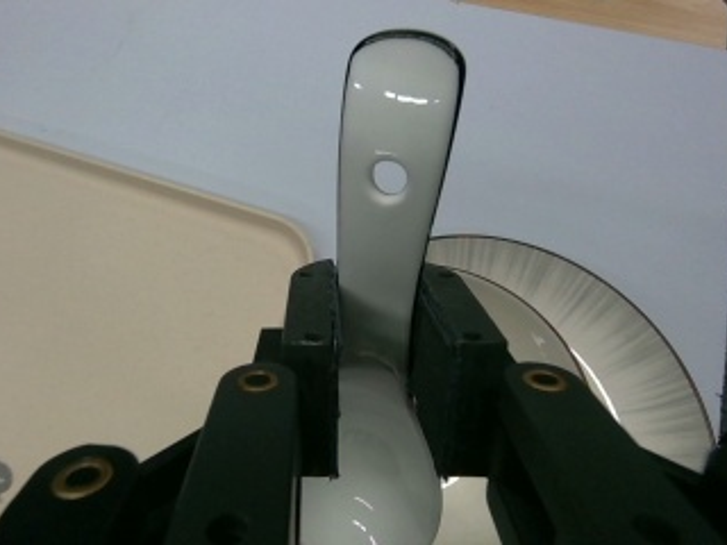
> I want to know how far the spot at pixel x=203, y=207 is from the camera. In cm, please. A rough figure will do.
29 cm
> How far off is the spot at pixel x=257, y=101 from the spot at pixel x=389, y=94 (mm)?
285 mm
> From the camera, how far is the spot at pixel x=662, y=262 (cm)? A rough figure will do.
27 cm
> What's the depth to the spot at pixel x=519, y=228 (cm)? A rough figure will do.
28 cm
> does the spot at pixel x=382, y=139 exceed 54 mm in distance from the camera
Yes
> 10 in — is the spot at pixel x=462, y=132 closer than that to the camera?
No
